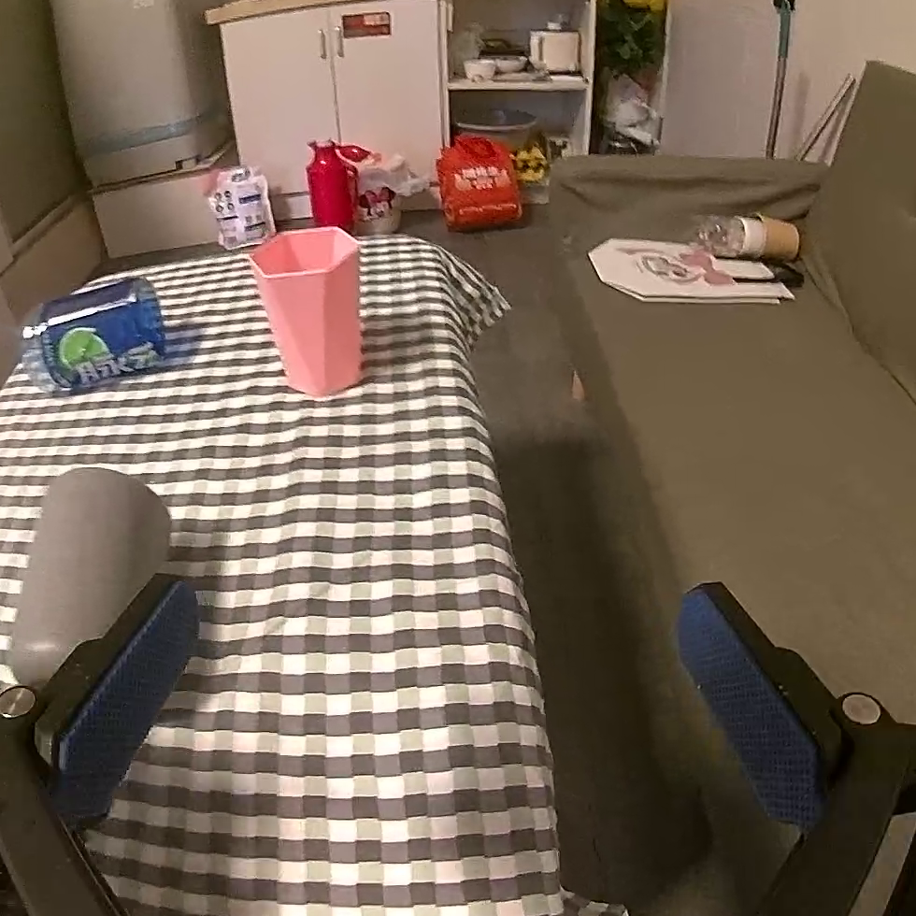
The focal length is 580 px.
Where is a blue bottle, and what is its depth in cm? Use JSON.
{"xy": [106, 333], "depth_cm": 36.2}
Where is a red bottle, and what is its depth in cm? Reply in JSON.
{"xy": [329, 177], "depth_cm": 143.0}
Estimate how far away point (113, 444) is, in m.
0.344
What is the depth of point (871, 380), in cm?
67.6
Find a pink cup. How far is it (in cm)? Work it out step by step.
Location: (324, 350)
Edges: (297, 230), (343, 389)
Size in pixels = sqrt((343 - 297)^2 + (389 - 230)^2) = 166 px
True size: about 10.8 cm
Depth = focal length * true size / size in pixels = 580 * 10.8 / 166 = 37.7 cm
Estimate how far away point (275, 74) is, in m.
1.539
